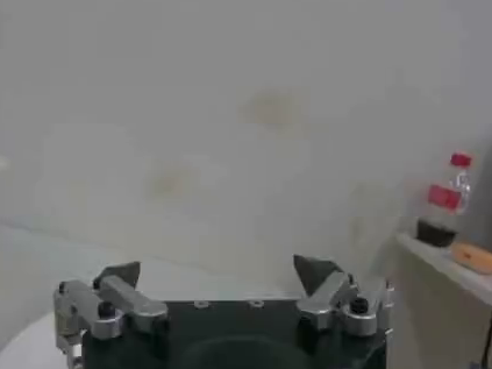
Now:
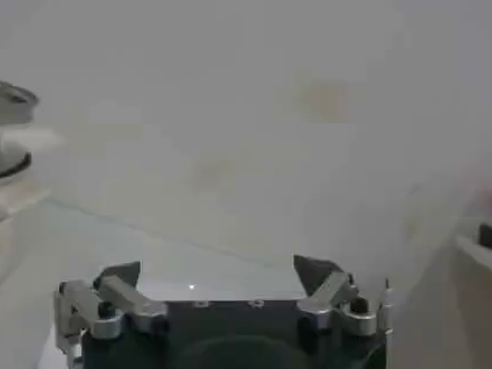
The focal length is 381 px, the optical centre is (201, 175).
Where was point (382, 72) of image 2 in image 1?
[320, 82]
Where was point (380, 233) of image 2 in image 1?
[328, 234]
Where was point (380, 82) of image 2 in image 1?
[320, 91]
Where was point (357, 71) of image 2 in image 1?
[298, 82]
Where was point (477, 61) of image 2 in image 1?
[405, 70]
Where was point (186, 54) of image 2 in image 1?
[133, 69]
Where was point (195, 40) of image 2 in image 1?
[142, 55]
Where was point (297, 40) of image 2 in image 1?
[240, 53]
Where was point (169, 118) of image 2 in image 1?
[119, 132]
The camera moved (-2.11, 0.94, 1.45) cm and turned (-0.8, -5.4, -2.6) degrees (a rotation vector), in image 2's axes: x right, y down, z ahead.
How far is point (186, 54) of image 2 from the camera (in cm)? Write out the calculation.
Same point in image 1: (133, 69)
Lens distortion: small
Corrected for the turn = (133, 69) rotated by (0.8, 5.4, 2.6) degrees = (174, 62)
Disparity in x = 174 − 186 = -12 px
Pixels from centre = 174 − 201 = -27 px
Depth = (focal length × move right − pixels from centre × move ahead) ÷ disparity = (381 × (-2.11) − (-27) × 1.45) ÷ (-12) = (-803.91 − (-39.15)) ÷ (-12) = -764.76 ÷ (-12) = 63.7 cm
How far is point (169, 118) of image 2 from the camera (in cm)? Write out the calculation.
Same point in image 1: (119, 132)
Lens distortion: small
Corrected for the turn = (119, 132) rotated by (0.8, 5.4, 2.6) degrees = (158, 124)
Disparity in x = 158 − 169 = -11 px
Pixels from centre = 158 − 201 = -43 px
Depth = (focal length × move right − pixels from centre × move ahead) ÷ disparity = (381 × (-2.11) − (-43) × 1.45) ÷ (-11) = (-803.91 − (-62.35)) ÷ (-11) = -741.56 ÷ (-11) = 67.4 cm
